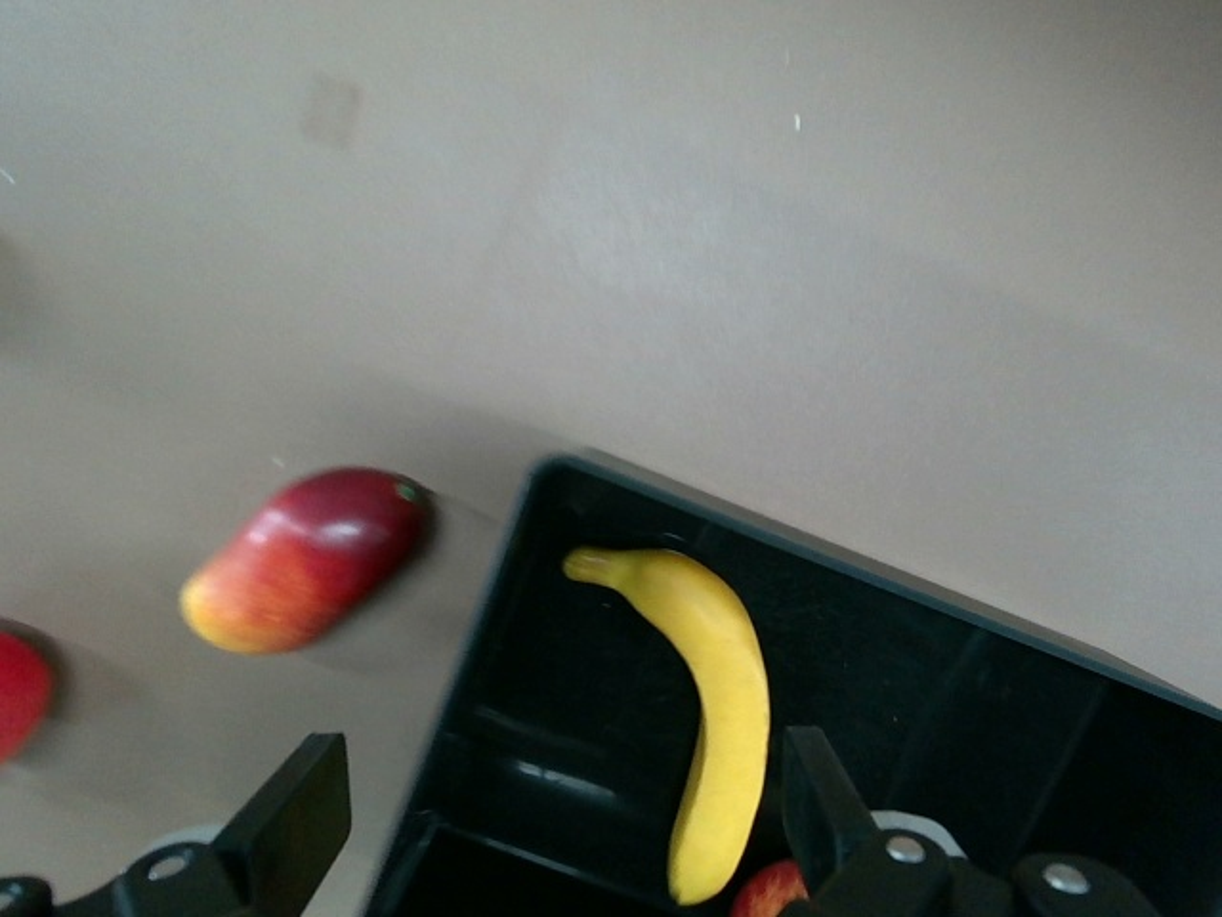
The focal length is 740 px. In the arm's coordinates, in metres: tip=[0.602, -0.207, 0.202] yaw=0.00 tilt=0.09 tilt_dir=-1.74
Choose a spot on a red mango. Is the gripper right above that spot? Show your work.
Red mango: pixel (308, 554)
Going straight down, the gripper lands at: (602, 518)
Gap right in the image ≈ -0.125 m
Gap up in the image ≈ 0.000 m
Image right, in the arm's axes = (cos(yaw), sin(yaw)) = (cos(0.00), sin(0.00)) = (1.000, 0.000)
Image up, in the arm's axes = (-sin(yaw), cos(yaw)) = (0.000, 1.000)
Move = gap right × image right + gap up × image up = -0.125 × (1.000, 0.000) + 0.000 × (0.000, 1.000) = (-0.125, 0.000) m
Goal = tip + move = (0.602, -0.207) + (-0.125, 0.000) = (0.477, -0.207) m
Distance to move = √((-0.125)² + 0.000²) = 0.125 m
Lined up (within 0.02 m)? 0.125 ≥ 0.02, so no
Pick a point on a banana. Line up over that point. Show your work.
Banana: pixel (720, 713)
Going straight down, the gripper lands at: (602, 518)
Gap right in the image ≈ 0.055 m
Gap up in the image ≈ -0.085 m
Image right, in the arm's axes = (cos(yaw), sin(yaw)) = (cos(0.00), sin(0.00)) = (1.000, 0.000)
Image up, in the arm's axes = (-sin(yaw), cos(yaw)) = (0.000, 1.000)
Move = gap right × image right + gap up × image up = 0.055 × (1.000, 0.000) + (-0.085) × (0.000, 1.000) = (0.055, -0.085) m
Goal = tip + move = (0.602, -0.207) + (0.055, -0.085) = (0.657, -0.292) m
Distance to move = √(0.055² + (-0.085)²) = 0.101 m
Already lined up (within 0.02 m)? 0.101 ≥ 0.02, so no
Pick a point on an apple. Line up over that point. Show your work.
Apple: pixel (774, 891)
Going straight down, the gripper lands at: (602, 518)
Gap right in the image ≈ 0.082 m
Gap up in the image ≈ -0.181 m
Image right, in the arm's axes = (cos(yaw), sin(yaw)) = (cos(0.00), sin(0.00)) = (1.000, 0.000)
Image up, in the arm's axes = (-sin(yaw), cos(yaw)) = (0.000, 1.000)
Move = gap right × image right + gap up × image up = 0.082 × (1.000, 0.000) + (-0.181) × (0.000, 1.000) = (0.082, -0.181) m
Goal = tip + move = (0.602, -0.207) + (0.082, -0.181) = (0.684, -0.388) m
Distance to move = √(0.082² + (-0.181)²) = 0.199 m
Already lined up (within 0.02 m)? 0.199 ≥ 0.02, so no
